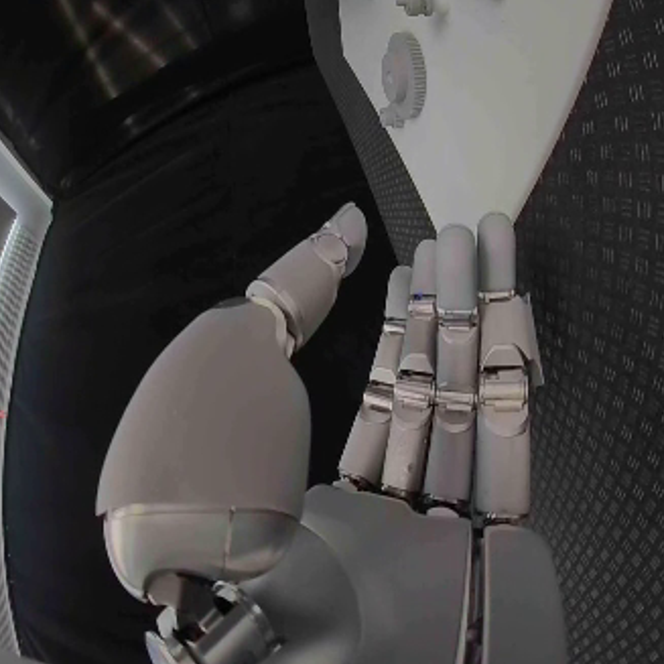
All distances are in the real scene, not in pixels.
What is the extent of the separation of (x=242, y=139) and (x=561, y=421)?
1204 mm

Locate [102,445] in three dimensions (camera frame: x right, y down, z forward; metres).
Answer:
(-0.770, 0.310, 0.715)

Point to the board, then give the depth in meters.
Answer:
(504,68), 0.103 meters

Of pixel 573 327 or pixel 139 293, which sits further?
pixel 139 293

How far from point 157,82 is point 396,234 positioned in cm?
132.5

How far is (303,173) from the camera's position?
3.021 ft

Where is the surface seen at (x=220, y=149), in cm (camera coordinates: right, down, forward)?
(-45.6, -60.3, 99.6)

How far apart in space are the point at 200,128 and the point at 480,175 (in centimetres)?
129.7

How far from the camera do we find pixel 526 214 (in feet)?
0.431

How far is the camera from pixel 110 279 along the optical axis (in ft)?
2.913

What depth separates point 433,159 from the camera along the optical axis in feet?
0.698

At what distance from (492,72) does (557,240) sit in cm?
8.1

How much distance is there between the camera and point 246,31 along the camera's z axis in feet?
2.999

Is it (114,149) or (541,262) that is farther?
(114,149)

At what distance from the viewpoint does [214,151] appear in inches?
39.17

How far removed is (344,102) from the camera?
0.458 m

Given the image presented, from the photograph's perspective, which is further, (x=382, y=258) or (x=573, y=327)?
(x=382, y=258)

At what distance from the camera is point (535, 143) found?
0.344 ft
